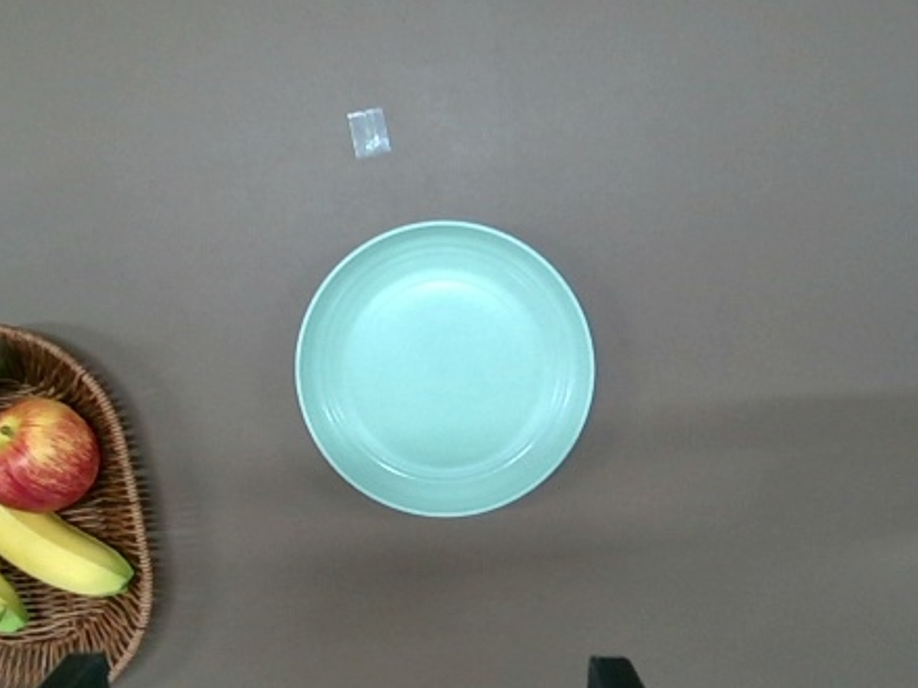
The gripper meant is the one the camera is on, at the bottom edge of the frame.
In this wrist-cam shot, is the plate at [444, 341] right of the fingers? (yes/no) yes
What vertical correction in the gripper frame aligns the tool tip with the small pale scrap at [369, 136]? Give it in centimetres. It's 18.3 centimetres up in the gripper's frame.
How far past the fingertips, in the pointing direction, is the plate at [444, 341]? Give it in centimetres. 39.6 centimetres from the fingertips.
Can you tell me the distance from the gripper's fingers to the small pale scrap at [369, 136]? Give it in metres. Looks like 0.441 metres.
